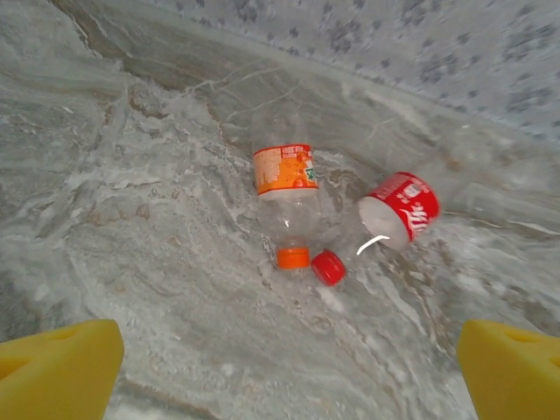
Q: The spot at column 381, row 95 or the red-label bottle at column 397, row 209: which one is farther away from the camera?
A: The spot at column 381, row 95
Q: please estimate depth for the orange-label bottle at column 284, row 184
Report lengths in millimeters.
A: 308 mm
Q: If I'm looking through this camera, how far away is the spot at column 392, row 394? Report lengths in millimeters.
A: 317 mm
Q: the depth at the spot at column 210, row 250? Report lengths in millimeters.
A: 331 mm
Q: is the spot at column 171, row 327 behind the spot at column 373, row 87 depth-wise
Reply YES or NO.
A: NO
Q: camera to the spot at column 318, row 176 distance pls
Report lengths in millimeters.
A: 372 mm
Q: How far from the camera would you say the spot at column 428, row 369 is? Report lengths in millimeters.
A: 328 mm
